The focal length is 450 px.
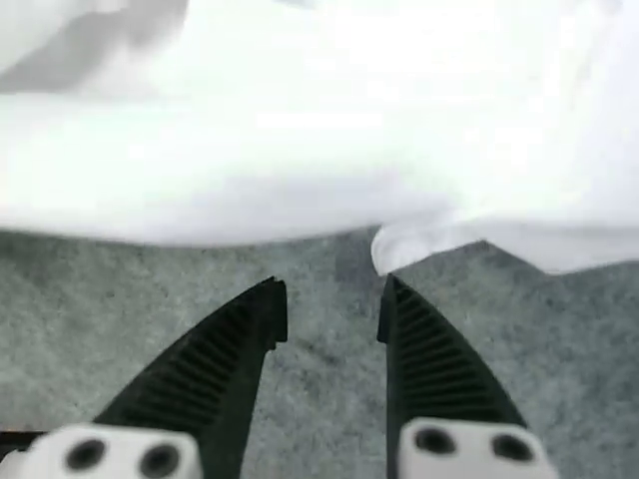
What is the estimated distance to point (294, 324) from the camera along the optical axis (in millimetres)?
157

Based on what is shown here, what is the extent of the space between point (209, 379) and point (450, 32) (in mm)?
95

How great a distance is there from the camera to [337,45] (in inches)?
4.29

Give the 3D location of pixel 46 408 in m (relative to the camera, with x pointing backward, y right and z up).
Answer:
(-0.193, -0.114, -0.074)

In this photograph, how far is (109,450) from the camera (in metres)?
0.074

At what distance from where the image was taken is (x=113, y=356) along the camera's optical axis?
0.174m

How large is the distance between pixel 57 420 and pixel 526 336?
7.60 inches

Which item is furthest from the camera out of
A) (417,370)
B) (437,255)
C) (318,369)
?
(318,369)

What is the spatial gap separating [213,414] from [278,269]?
65mm

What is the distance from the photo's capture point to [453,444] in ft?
0.252

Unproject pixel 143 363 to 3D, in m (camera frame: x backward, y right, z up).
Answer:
(-0.174, -0.065, -0.050)

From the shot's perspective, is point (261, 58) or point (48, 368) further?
point (48, 368)

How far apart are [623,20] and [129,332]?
0.571ft

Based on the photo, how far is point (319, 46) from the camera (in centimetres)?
10.9

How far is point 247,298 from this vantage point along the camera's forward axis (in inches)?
4.88

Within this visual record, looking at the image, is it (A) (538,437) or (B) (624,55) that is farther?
(A) (538,437)

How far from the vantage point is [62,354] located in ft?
0.576
